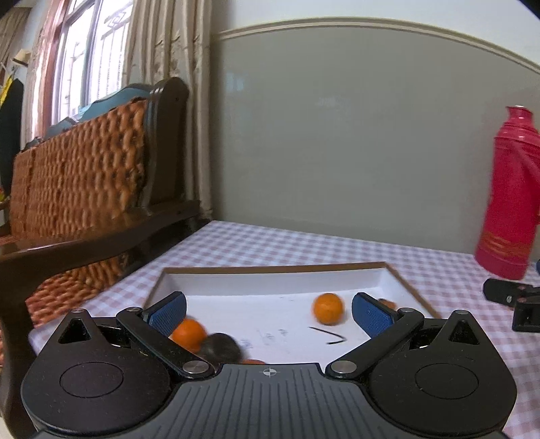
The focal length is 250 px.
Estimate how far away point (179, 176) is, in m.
0.639
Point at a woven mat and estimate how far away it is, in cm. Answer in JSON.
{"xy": [84, 176], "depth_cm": 60.1}
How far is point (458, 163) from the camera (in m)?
0.460
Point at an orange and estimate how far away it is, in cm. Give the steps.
Position in the image: (328, 308)
Opposite edges: (328, 292), (328, 326)
Apparent span = 326 - 292 = 34 px
Actual span ≈ 4.1 cm
Distance from the camera = focal length * actual span / apparent span = 250 * 4.1 / 34 = 30.1 cm
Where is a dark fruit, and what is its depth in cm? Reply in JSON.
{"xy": [221, 347], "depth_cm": 21.9}
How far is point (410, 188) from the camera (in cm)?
52.7
